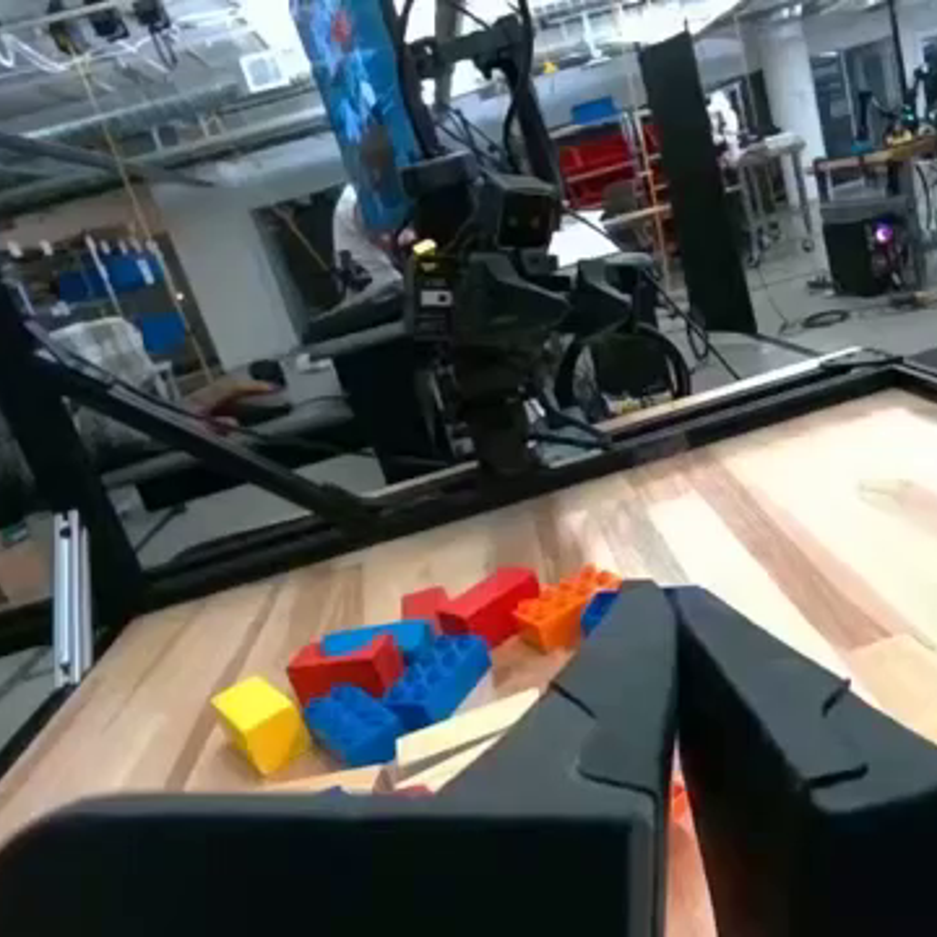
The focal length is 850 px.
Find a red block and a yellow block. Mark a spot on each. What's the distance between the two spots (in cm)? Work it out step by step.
Red block: at (480, 610), depth ≈ 51.0 cm
Yellow block: at (258, 714), depth ≈ 45.5 cm
Difference in the image plane ≈ 12.2 cm
Depth difference = 51.0 - 45.5 = 5.5 cm
Total distance = √(difference in the image plane² + depth difference²) = √(12.2² + 5.5²) = 13.4 cm
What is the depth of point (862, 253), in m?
4.959
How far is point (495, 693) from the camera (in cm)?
47.0
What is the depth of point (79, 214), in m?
4.510
